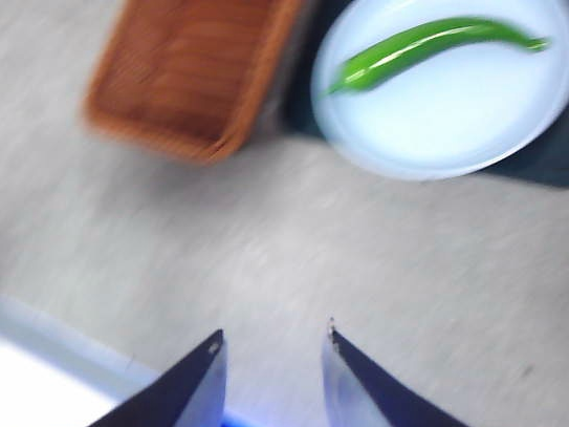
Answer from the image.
**If someone wants the gripper to back off from the pepper at (419, 42), which way, left or right, should they move it in the camera's view?**
left

**Suppose the brown wicker basket at (181, 79) gets nudged to the right in the picture; would it end up more centred?**
yes

**Suppose you stand behind the camera facing the same way. Which shoulder, left or right, is the pepper at (419, 42) farther from?**
left

